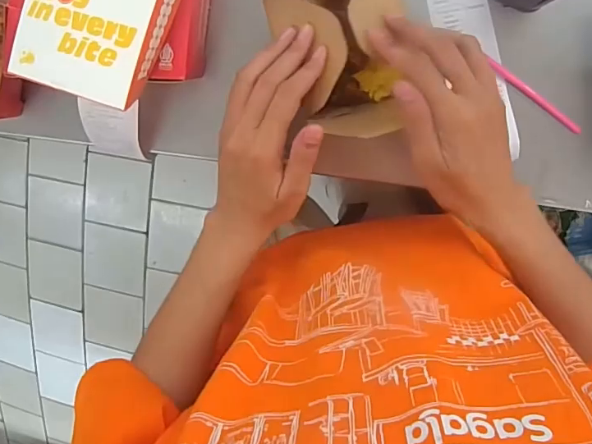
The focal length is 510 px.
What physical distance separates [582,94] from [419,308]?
1.127ft

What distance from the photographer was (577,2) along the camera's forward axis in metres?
0.438

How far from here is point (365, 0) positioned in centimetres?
32.8

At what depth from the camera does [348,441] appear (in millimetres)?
226

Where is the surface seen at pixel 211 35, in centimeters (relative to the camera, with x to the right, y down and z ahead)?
(-7.6, -16.2, 41.6)

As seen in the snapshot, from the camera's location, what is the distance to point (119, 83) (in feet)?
1.060

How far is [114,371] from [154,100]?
0.770ft

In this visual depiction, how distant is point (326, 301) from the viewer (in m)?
0.348

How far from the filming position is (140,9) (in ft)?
0.999

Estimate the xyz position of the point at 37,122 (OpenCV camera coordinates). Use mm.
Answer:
(-253, -92, 439)

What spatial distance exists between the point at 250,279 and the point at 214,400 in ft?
0.522

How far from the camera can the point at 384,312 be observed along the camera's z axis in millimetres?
309

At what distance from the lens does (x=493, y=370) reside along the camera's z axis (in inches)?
10.04

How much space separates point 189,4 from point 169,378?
0.282 m

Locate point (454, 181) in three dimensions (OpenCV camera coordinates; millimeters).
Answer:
(104, -26, 321)

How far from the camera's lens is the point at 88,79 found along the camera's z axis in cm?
32.2
